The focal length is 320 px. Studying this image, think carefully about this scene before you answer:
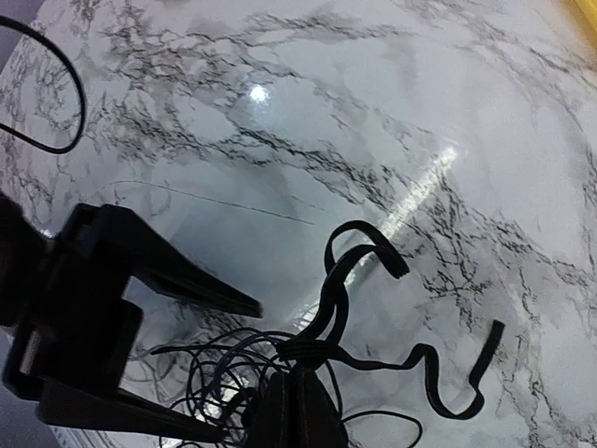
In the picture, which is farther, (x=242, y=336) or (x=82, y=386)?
(x=242, y=336)

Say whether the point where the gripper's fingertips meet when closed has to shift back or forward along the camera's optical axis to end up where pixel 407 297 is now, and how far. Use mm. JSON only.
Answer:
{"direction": "forward", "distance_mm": 70}

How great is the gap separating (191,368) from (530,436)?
0.751 feet

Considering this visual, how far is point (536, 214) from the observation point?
0.143m

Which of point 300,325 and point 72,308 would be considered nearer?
point 72,308

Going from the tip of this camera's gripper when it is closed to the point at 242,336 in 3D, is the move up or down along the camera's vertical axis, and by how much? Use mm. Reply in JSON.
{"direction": "down", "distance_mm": 20}

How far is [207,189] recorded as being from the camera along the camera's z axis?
0.701 ft

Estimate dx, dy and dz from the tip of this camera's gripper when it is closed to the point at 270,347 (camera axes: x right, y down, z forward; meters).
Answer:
(-0.014, 0.025, 0.092)

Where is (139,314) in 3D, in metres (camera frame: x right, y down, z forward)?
(-0.089, 0.054, 0.169)

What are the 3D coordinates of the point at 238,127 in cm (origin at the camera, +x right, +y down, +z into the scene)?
(-3.6, -6.4, 21.1)

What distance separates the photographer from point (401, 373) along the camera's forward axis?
6.26 inches

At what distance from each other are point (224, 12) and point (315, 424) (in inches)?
11.31

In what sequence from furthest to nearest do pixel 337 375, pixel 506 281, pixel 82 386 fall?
pixel 337 375 > pixel 506 281 > pixel 82 386

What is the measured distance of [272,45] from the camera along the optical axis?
0.210 meters

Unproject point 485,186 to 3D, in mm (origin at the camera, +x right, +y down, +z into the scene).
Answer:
(107, -20, 155)

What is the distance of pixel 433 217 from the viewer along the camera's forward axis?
6.44 inches

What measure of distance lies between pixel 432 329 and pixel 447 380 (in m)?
0.032

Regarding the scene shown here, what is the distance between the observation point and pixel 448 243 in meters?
0.159

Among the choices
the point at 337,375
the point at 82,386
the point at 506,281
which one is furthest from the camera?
the point at 337,375

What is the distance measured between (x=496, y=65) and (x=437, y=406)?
0.680 feet

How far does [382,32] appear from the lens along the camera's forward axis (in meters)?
0.183

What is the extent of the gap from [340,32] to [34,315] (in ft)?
0.790

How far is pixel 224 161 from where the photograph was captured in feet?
0.693

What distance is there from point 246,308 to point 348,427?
0.103 m

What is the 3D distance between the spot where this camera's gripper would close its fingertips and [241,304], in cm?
5.2

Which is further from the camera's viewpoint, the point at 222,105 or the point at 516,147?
the point at 222,105

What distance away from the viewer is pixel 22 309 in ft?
0.337
